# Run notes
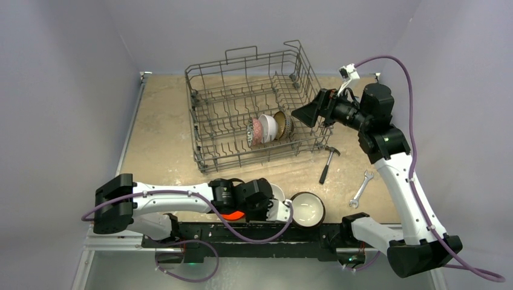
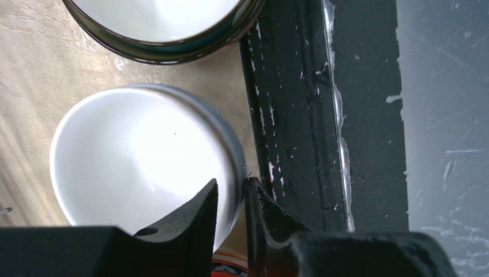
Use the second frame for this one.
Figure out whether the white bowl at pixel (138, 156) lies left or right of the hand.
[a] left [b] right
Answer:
a
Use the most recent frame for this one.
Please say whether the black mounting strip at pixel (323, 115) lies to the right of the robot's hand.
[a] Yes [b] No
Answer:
a
